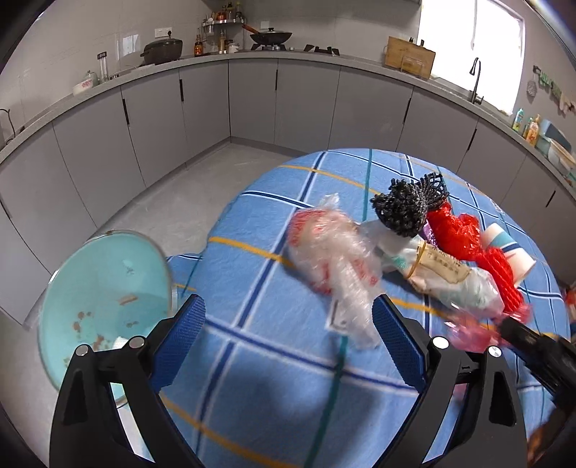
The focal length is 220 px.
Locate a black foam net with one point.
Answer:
[407, 205]

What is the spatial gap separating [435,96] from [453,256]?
1175 millimetres

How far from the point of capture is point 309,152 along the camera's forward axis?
1477 millimetres

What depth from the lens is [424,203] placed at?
0.162 meters

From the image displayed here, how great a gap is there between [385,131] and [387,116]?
0.314 ft

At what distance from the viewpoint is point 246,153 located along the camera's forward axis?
1.610m

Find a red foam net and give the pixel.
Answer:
(468, 248)

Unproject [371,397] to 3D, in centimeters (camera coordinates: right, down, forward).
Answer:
(5.9, 11.5, 12.0)

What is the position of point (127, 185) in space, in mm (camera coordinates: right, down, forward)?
(-898, -286, 986)

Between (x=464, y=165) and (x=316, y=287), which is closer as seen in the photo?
(x=316, y=287)

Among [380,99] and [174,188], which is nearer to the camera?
[380,99]

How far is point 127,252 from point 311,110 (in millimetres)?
1347

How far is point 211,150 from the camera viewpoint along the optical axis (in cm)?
153.3

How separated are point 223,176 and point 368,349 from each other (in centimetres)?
140.9

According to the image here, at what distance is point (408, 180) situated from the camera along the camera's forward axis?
320mm

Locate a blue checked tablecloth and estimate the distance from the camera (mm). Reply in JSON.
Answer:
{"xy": [274, 346], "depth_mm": 143}

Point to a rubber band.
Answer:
(417, 261)

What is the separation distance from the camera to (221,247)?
0.202 metres

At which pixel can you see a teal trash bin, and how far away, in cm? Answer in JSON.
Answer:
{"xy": [104, 295], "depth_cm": 25.3}

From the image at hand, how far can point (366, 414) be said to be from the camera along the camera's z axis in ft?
0.362

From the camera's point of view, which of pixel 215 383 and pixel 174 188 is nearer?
pixel 215 383

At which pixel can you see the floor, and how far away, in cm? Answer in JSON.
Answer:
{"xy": [187, 194], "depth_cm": 123.4}

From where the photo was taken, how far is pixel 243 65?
117.7 cm
